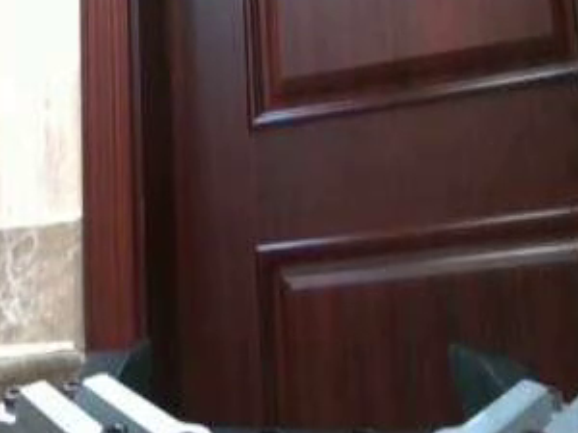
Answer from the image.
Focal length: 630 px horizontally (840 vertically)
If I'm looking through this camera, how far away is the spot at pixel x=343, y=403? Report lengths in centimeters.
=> around 85.8 centimeters
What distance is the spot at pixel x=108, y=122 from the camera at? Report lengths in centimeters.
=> around 83.7 centimeters
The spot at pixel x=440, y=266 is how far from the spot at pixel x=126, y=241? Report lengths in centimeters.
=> around 41.2 centimeters
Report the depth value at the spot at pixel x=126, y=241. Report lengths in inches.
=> around 32.2 inches
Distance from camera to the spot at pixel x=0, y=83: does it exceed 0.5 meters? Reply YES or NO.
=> YES
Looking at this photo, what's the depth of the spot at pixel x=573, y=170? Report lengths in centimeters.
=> around 81.3 centimeters
